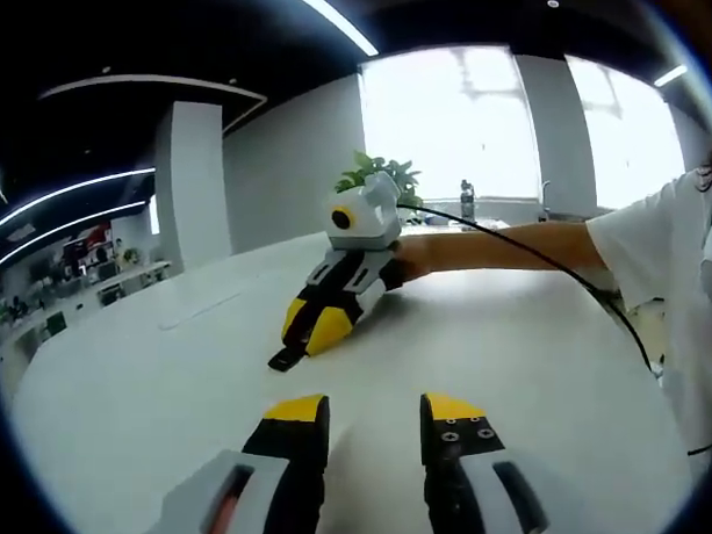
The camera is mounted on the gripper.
From the viewpoint of this photo, pixel (259, 181) is 2.9 metres away.
Between pixel (166, 222) and pixel (567, 387), the one that comes first in depth is pixel (567, 387).
Pixel (423, 78) lies at roughly 2.0 metres from the camera.
The distance from the camera to pixel (428, 188) is 2.3 metres.
